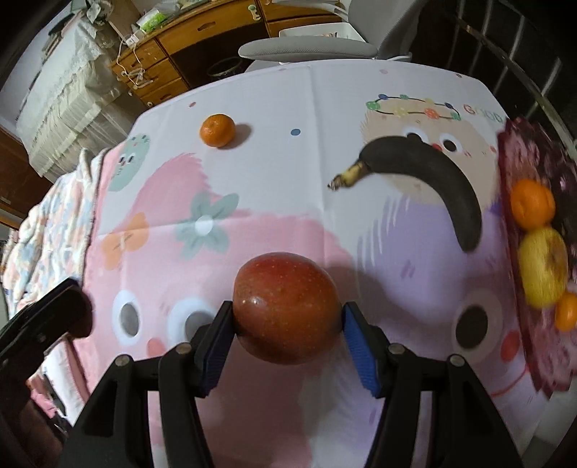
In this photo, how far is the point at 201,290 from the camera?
0.628 feet

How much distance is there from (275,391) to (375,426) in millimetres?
94

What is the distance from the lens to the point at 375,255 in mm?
168

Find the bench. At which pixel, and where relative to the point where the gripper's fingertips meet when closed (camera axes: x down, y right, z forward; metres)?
[289, 108], offset (-0.202, -0.001, 0.095)

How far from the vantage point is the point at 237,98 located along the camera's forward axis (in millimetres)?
249

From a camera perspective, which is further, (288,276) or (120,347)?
(120,347)

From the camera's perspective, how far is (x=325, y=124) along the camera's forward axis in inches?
8.20

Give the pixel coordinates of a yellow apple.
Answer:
(543, 268)

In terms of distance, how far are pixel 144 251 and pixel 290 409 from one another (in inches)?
8.93

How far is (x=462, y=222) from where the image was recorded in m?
0.142

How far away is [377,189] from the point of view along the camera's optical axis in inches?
7.09

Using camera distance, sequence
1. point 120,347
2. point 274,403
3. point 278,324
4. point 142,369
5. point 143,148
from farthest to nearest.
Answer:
1. point 143,148
2. point 120,347
3. point 274,403
4. point 278,324
5. point 142,369

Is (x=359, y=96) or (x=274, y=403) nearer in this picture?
(x=274, y=403)

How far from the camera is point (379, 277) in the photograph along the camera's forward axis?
0.163 meters

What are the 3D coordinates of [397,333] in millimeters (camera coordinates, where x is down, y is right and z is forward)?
(68, 85, 150)

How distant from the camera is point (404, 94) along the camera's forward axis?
0.659ft

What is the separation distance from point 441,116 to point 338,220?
20.0cm

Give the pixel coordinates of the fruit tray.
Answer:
(523, 151)

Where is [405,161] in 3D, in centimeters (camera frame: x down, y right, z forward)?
(-7.5, 10.0, 16.1)

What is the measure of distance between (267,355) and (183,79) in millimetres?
1314
